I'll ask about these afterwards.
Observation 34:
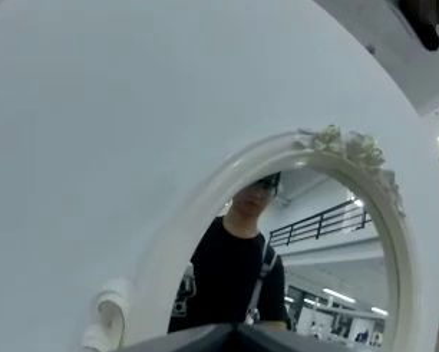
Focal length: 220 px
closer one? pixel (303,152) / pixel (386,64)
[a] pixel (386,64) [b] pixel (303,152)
[b] pixel (303,152)
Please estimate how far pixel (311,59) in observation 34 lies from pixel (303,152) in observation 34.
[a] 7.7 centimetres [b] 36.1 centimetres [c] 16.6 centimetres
[b] 36.1 centimetres
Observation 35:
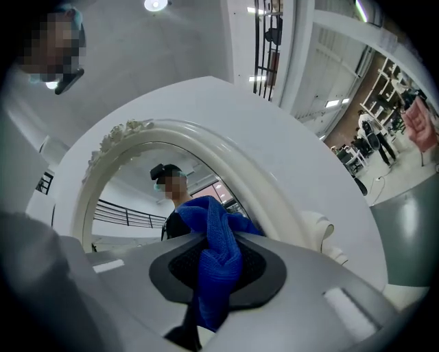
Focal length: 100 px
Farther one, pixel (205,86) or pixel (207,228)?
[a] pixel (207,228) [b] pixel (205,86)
[b] pixel (205,86)
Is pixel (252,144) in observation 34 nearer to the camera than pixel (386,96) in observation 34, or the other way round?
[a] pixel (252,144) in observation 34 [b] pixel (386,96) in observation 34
[a] pixel (252,144) in observation 34
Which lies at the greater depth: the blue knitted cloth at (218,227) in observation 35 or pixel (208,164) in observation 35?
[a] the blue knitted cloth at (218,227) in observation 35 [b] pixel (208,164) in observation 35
[b] pixel (208,164) in observation 35
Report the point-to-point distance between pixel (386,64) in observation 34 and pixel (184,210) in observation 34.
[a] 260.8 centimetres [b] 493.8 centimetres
[b] 493.8 centimetres
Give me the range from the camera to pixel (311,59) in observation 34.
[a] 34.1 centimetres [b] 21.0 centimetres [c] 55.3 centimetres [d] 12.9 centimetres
[c] 55.3 centimetres
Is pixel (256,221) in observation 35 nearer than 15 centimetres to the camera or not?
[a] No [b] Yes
[b] Yes
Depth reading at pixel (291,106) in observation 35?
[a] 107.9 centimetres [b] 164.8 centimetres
[b] 164.8 centimetres
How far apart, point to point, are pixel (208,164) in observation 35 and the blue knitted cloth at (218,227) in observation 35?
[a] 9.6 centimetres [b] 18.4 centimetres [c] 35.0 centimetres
[a] 9.6 centimetres
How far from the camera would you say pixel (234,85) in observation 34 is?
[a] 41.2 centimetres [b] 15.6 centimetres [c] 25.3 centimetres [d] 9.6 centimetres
[a] 41.2 centimetres
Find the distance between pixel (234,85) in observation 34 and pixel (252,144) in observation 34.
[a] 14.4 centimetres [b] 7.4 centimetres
[a] 14.4 centimetres
